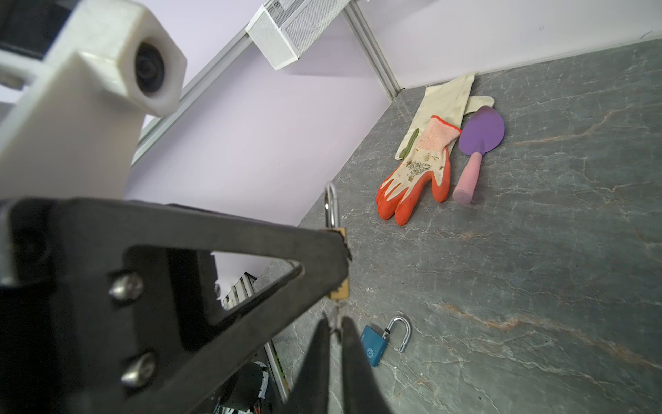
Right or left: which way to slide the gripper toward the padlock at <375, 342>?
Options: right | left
right

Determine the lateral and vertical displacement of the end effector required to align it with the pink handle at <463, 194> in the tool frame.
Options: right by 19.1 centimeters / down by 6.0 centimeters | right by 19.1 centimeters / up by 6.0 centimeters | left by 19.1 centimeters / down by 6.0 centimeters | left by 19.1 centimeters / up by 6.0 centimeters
right by 19.1 centimeters / down by 6.0 centimeters

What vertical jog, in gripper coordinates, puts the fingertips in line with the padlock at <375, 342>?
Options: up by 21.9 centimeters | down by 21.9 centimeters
down by 21.9 centimeters

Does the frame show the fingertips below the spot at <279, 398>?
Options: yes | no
no

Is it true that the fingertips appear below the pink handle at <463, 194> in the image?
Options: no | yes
yes

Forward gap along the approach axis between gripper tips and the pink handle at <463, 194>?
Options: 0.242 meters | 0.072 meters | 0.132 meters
0.242 meters

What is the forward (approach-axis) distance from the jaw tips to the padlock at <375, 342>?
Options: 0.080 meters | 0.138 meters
0.138 meters

